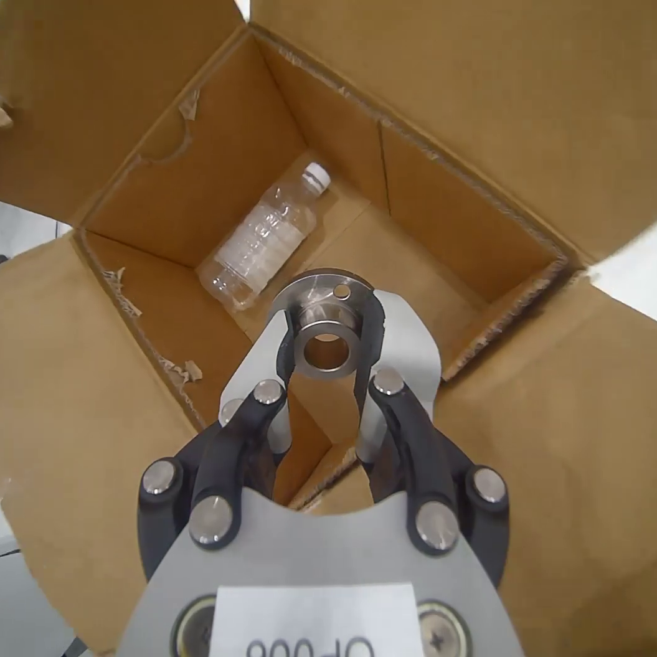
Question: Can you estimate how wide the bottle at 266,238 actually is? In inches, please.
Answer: 2.4

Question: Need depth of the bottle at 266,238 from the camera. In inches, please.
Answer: 12.7

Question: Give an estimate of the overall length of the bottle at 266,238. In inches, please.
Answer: 7.2

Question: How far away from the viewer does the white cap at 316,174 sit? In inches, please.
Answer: 12.5

